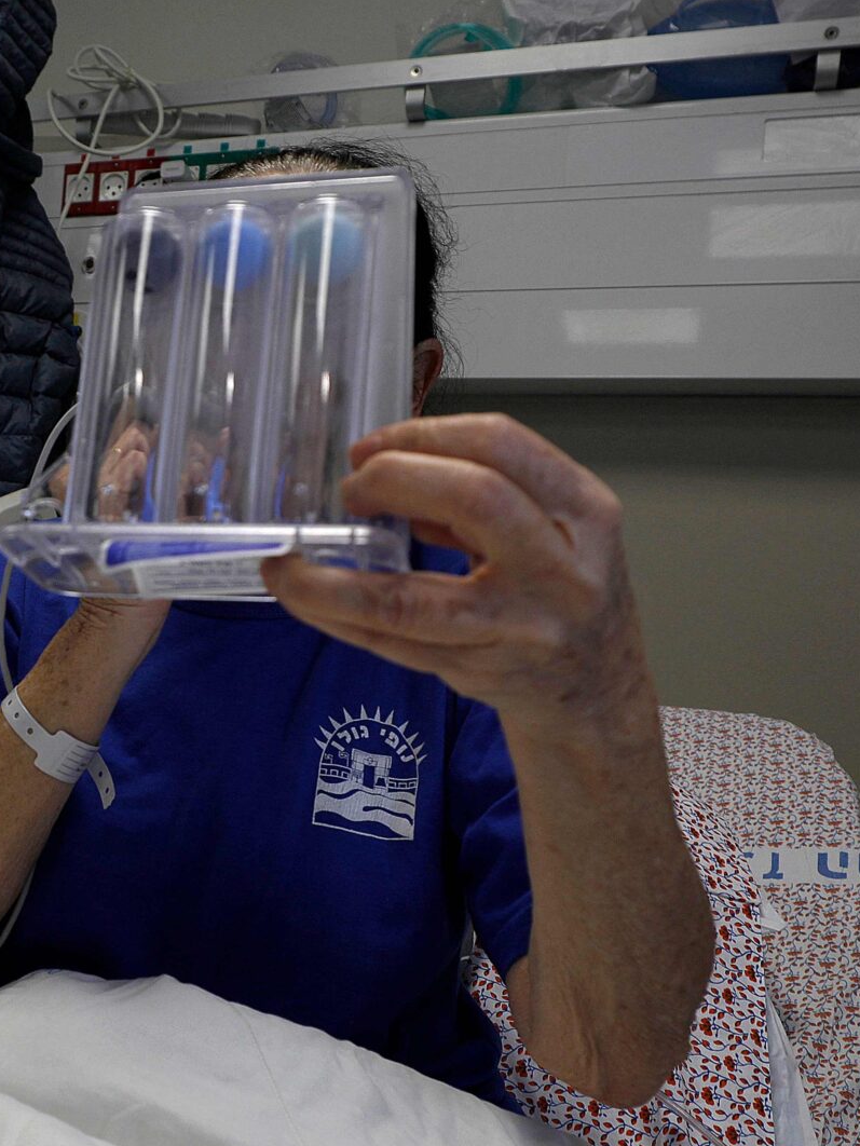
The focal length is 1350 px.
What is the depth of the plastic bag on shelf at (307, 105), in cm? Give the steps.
Edges: (302, 50), (302, 131)
True span ≈ 13.2 cm
Span in the image = 131 − 50 = 81 px
Depth = focal length × true span ÷ span in the image = 1350 × 13.2 ÷ 81 = 220.0 cm
